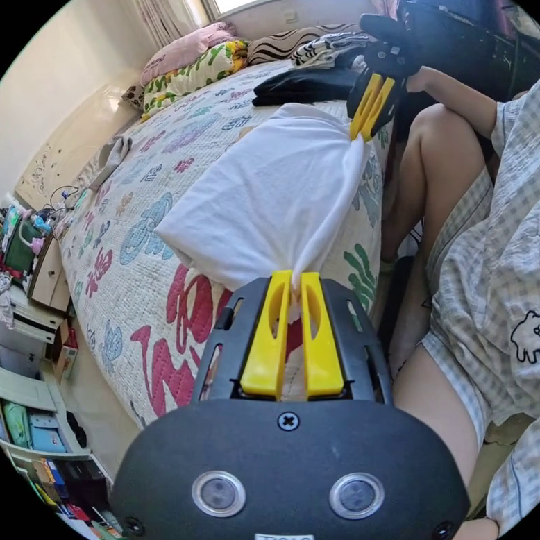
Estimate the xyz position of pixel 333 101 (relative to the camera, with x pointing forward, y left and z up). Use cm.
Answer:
(33.9, -13.7, 39.8)

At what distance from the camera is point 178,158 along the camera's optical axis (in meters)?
0.412

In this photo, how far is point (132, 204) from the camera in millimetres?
402

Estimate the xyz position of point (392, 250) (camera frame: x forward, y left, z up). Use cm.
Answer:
(55.7, -40.1, 6.3)

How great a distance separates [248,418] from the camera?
4.7 centimetres

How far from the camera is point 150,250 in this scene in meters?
0.300

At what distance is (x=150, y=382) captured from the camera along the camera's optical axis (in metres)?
0.178

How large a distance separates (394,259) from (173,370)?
2.190ft

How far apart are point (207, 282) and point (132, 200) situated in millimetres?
395

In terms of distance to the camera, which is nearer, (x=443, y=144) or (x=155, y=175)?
(x=443, y=144)

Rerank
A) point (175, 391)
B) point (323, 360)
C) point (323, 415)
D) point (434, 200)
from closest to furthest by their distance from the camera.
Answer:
point (323, 415)
point (323, 360)
point (175, 391)
point (434, 200)

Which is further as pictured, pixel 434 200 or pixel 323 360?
pixel 434 200

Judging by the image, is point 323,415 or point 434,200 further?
point 434,200

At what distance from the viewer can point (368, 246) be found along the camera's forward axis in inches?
10.81

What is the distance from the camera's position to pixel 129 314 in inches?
9.70

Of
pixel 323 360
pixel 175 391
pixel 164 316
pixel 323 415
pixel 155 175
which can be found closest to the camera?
pixel 323 415

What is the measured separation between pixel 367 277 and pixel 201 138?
508 mm

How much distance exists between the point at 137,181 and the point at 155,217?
0.248 m

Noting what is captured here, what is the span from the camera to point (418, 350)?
33.2 cm

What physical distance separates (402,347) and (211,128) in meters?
0.797

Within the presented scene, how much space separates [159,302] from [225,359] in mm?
202

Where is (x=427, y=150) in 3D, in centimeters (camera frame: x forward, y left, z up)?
(28.0, -33.1, 26.1)

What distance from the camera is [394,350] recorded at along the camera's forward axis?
1.483 ft
